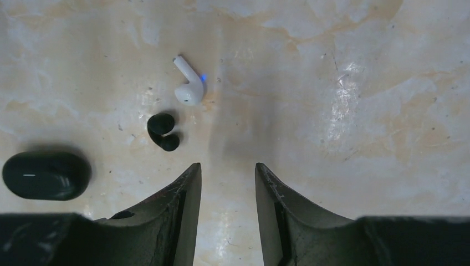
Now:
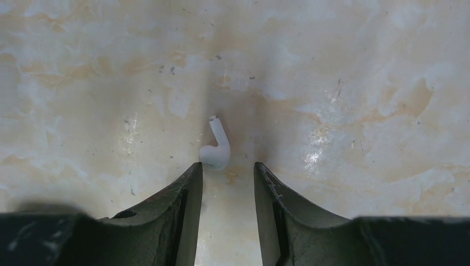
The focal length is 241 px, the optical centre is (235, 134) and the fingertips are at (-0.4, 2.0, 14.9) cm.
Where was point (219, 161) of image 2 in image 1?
[194, 96]
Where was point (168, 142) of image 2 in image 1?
[146, 73]
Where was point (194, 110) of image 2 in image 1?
[165, 37]
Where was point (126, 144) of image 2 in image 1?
[108, 80]
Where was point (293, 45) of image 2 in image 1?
out of view
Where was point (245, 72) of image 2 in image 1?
out of view
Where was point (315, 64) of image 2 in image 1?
out of view
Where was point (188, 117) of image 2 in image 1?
[160, 45]
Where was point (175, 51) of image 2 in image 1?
out of view
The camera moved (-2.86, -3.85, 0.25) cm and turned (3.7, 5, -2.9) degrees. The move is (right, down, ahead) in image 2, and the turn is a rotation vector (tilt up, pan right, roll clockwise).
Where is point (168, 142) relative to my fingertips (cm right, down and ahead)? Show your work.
Match in image 1: (146, 73)
Lens distortion: small
Without the rotation = (146, 73) rotated by (-3.7, -5, 2.9) degrees = (126, 82)
Shift in y = 82 - 142 = -60 px
Pixels from centre = 82 - 134 = -52 px
Depth = (focal length · move down - pixels from centre · move ahead) / shift = (241 · (-3.85) - (-52) · 0.25) / (-60) = (-927.85 - (-13)) / (-60) = -914.85 / (-60) = 15.2 cm
Right of the camera = (x - centre x) · depth / focal length = (168 - 235) · 15.2 / 241 = -4.2 cm
Down from the camera = (y - centre y) · depth / focal length = (142 - 134) · 15.2 / 241 = 0.5 cm
Offset = (right, down, depth) - fingertips = (-4.2, 0.5, 15.2) - (-0.4, 2.0, 14.9) = (-3.8, -1.5, 0.3) cm
Is that point where the fingertips would close? maybe
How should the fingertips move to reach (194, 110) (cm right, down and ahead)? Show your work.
Match in image 1: (165, 37)
Lens distortion: small
Without the rotation = (165, 37) rotated by (-3.7, -5, 2.9) degrees = (148, 48)
Shift in y = 48 - 110 = -62 px
Pixels from centre = 48 - 134 = -86 px
Depth = (focal length · move down - pixels from centre · move ahead) / shift = (241 · (-3.85) - (-86) · 0.25) / (-62) = (-927.85 - (-21.5)) / (-62) = -906.35 / (-62) = 14.6 cm
Right of the camera = (x - centre x) · depth / focal length = (194 - 235) · 14.6 / 241 = -2.5 cm
Down from the camera = (y - centre y) · depth / focal length = (110 - 134) · 14.6 / 241 = -1.5 cm
Offset = (right, down, depth) - fingertips = (-2.5, -1.5, 14.6) - (-0.4, 2.0, 14.9) = (-2.1, -3.5, -0.3) cm
Is that point where the fingertips would close? no
